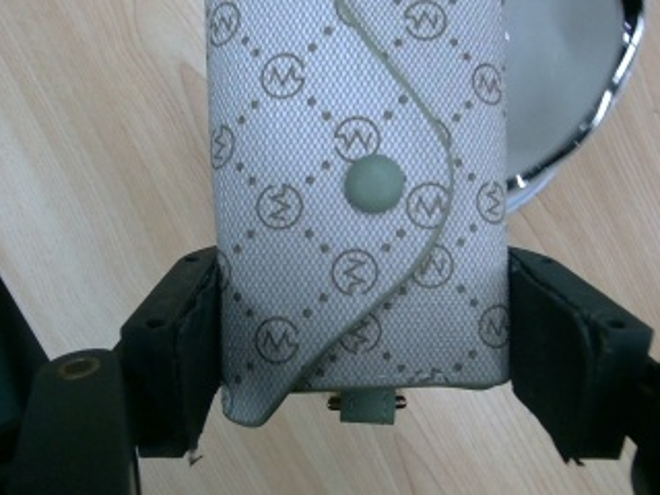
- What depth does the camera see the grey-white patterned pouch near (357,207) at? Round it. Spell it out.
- Eight centimetres
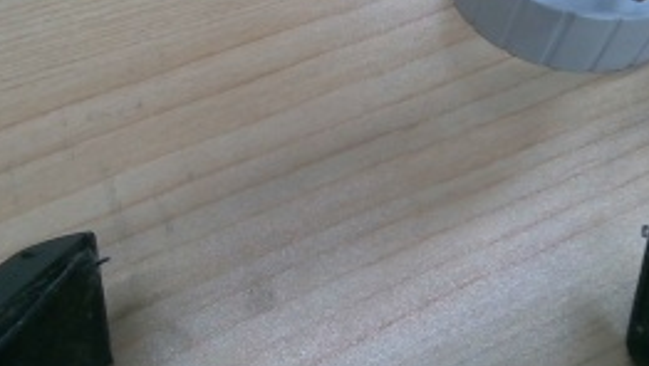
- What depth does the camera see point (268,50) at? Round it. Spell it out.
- Thirteen centimetres
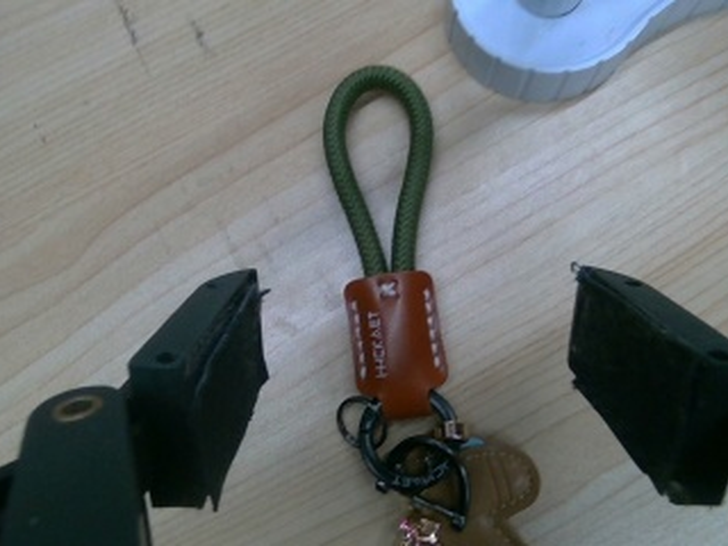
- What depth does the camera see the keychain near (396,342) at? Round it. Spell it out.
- Thirteen centimetres
